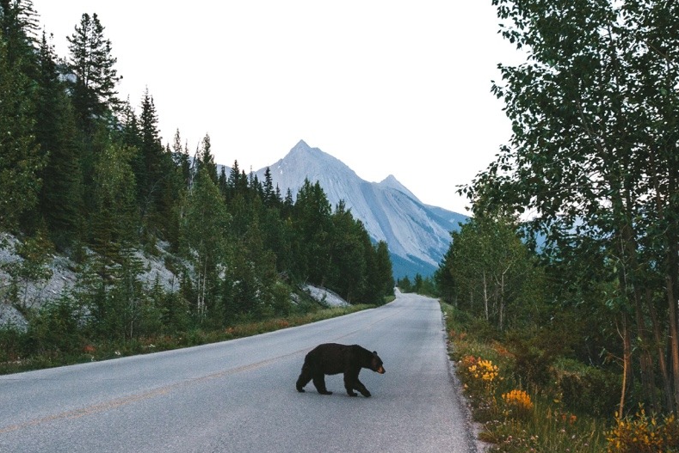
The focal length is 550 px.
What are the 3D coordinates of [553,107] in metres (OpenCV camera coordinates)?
(3.72, -2.08, 9.43)

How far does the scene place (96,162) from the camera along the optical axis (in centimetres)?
5372

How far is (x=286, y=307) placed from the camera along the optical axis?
45.3 metres

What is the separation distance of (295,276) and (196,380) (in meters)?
61.3

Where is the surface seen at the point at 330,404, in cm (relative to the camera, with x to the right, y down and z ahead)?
(-17, 328, 1009)

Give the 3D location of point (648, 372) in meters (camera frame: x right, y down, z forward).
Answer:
(5.97, 2.83, 10.53)

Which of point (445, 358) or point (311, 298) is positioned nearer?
point (445, 358)

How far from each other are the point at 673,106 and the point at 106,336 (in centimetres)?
1975

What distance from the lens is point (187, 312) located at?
2864 centimetres

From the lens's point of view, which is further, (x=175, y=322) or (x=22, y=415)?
(x=175, y=322)

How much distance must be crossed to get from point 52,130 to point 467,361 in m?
34.7

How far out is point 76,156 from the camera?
43.8 meters

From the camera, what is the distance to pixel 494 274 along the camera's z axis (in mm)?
36358

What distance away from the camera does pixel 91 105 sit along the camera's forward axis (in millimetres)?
65918

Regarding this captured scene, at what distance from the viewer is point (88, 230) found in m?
35.0

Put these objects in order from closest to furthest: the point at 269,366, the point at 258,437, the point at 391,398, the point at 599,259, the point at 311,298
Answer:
the point at 258,437
the point at 599,259
the point at 391,398
the point at 269,366
the point at 311,298

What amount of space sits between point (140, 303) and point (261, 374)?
1128 centimetres

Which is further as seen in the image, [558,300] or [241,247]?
[241,247]

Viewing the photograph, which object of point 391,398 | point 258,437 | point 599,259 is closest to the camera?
point 258,437

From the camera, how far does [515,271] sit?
1460 inches

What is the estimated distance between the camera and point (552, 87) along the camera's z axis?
370 inches

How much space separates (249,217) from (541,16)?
2581 inches

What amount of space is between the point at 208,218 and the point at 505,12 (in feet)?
90.5
